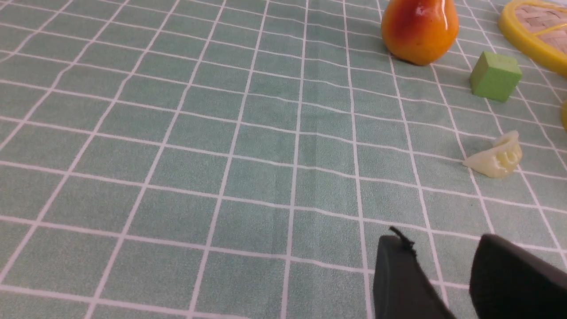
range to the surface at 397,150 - 0.338 meters
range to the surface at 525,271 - 0.095 meters
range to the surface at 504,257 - 0.103 meters
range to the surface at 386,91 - 0.398 meters
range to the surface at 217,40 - 0.405 meters
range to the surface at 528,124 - 0.403 meters
